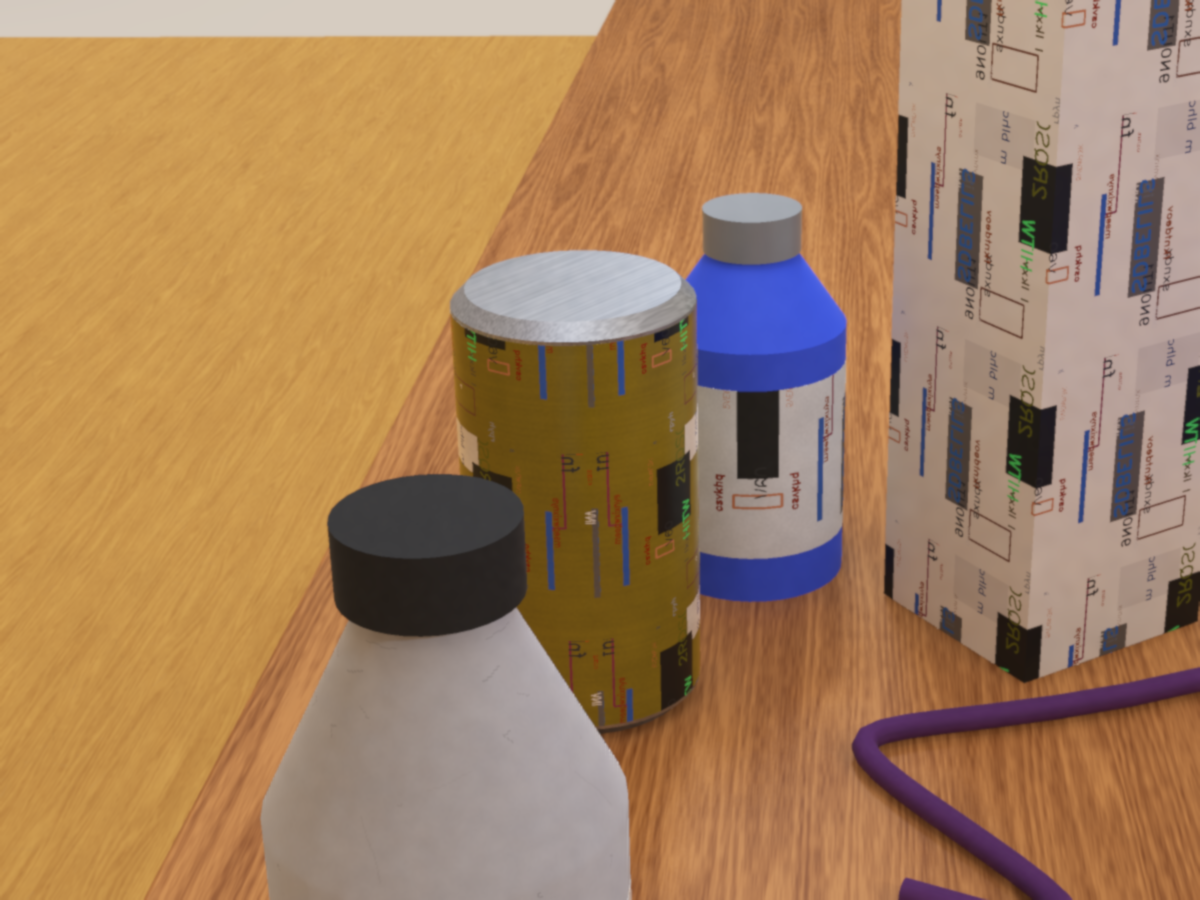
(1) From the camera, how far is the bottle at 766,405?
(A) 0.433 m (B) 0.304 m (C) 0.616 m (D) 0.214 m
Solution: (C) 0.616 m
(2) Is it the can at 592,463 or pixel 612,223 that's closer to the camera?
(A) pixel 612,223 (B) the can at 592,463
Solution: (B) the can at 592,463
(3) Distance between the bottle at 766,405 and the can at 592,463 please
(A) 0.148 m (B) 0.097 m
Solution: (B) 0.097 m
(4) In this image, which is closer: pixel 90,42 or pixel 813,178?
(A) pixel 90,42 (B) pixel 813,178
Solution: (B) pixel 813,178
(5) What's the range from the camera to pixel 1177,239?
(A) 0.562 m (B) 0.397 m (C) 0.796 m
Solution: (A) 0.562 m
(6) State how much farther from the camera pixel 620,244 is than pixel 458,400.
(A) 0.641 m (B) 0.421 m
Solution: (B) 0.421 m
